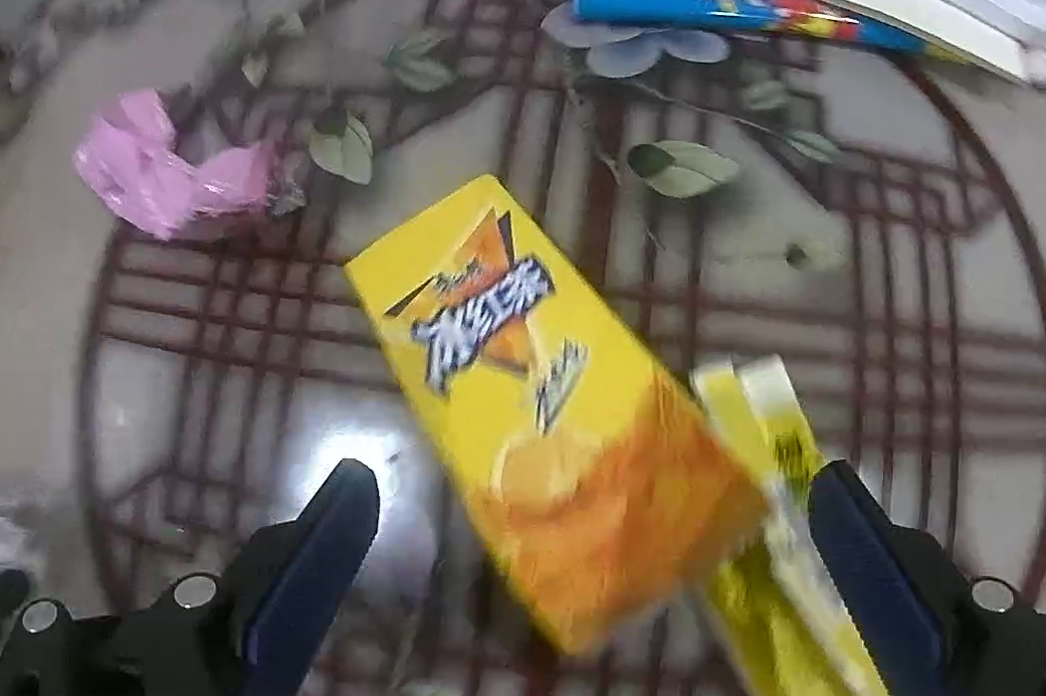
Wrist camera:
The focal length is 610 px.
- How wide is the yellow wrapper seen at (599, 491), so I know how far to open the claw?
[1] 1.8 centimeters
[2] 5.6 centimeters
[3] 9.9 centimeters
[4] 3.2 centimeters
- [2]
